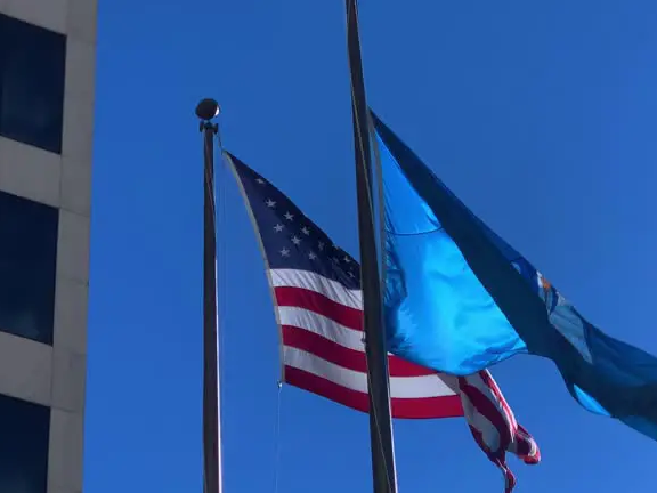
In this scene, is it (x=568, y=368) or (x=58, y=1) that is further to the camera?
(x=58, y=1)

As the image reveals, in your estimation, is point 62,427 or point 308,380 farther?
point 62,427

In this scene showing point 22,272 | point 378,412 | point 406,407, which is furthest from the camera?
point 22,272

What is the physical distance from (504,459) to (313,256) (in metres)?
3.33

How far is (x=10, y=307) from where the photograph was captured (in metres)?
26.2

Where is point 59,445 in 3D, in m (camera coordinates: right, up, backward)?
(-3.94, -2.92, -25.36)

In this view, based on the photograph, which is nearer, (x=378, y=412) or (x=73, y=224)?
(x=378, y=412)

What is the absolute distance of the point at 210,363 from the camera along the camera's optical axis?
20958 millimetres

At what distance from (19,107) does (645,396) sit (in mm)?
13555

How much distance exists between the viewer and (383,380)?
694 inches

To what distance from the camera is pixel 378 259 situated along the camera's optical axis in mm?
19107

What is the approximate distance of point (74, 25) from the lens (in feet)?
99.1

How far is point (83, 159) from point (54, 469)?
231 inches

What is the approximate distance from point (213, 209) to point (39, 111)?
7605mm

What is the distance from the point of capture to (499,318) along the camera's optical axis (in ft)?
66.8

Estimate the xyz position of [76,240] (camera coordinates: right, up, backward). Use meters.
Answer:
(-3.99, 0.10, -27.53)

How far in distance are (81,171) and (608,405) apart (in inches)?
482

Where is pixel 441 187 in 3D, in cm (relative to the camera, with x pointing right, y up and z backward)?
(133, 69, -2056)

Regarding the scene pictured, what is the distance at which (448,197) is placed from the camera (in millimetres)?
20478

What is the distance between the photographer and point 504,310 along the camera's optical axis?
64.5ft

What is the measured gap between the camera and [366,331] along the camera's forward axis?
18.3 metres

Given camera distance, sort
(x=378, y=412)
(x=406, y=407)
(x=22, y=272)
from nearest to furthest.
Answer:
(x=378, y=412)
(x=406, y=407)
(x=22, y=272)

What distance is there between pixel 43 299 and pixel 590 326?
9.91 meters
